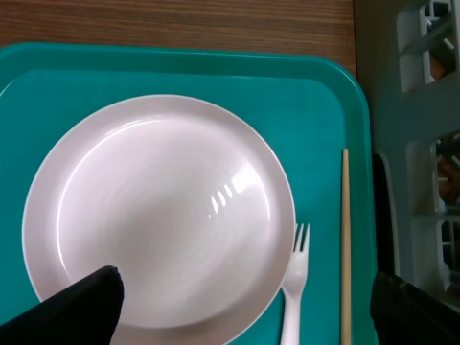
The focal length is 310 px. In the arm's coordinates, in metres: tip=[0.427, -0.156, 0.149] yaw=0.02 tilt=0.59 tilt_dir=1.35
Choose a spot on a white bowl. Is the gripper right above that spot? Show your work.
White bowl: pixel (158, 201)
Spot straight below the gripper: (215, 239)
Gap right in the picture: about -0.043 m
Gap up in the picture: about 0.028 m
Picture right, in the arm's axes = (cos(yaw), sin(yaw)) = (cos(0.02), sin(0.02)) = (1.000, 0.020)
Picture up, in the arm's axes = (-sin(yaw), cos(yaw)) = (-0.020, 1.000)
Move = gap right * picture right + gap up * picture up = -0.043 * (1.000, 0.020) + 0.028 * (-0.020, 1.000) = (-0.044, 0.027) m
Target = tip + move = (0.427, -0.156) + (-0.044, 0.027) = (0.383, -0.129) m
Length of the move = sqrt((-0.044)^2 + 0.027^2) = 0.052 m
Lined up (within 0.02 m)? 0.052 >= 0.02, so no
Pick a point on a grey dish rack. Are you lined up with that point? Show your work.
Grey dish rack: pixel (456, 54)
Spot straight below the gripper: (215, 239)
Gap right in the picture: about 0.128 m
Gap up in the picture: about 0.112 m
Picture right, in the arm's axes = (cos(yaw), sin(yaw)) = (cos(0.02), sin(0.02)) = (1.000, 0.020)
Picture up, in the arm's axes = (-sin(yaw), cos(yaw)) = (-0.020, 1.000)
Move = gap right * picture right + gap up * picture up = 0.128 * (1.000, 0.020) + 0.112 * (-0.020, 1.000) = (0.126, 0.115) m
Target = tip + move = (0.427, -0.156) + (0.126, 0.115) = (0.553, -0.041) m
Length of the move = sqrt(0.126^2 + 0.115^2) = 0.171 m
Lined up (within 0.02 m)? 0.171 >= 0.02, so no
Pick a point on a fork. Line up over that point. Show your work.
Fork: pixel (295, 278)
Spot straight below the gripper: (215, 239)
Gap right in the picture: about 0.061 m
Gap up in the picture: about -0.029 m
Picture right, in the arm's axes = (cos(yaw), sin(yaw)) = (cos(0.02), sin(0.02)) = (1.000, 0.020)
Picture up, in the arm's axes = (-sin(yaw), cos(yaw)) = (-0.020, 1.000)
Move = gap right * picture right + gap up * picture up = 0.061 * (1.000, 0.020) + (-0.029) * (-0.020, 1.000) = (0.062, -0.028) m
Target = tip + move = (0.427, -0.156) + (0.062, -0.028) = (0.489, -0.184) m
Length of the move = sqrt(0.062^2 + (-0.028)^2) = 0.068 m
Already lined up (within 0.02 m)? 0.068 >= 0.02, so no
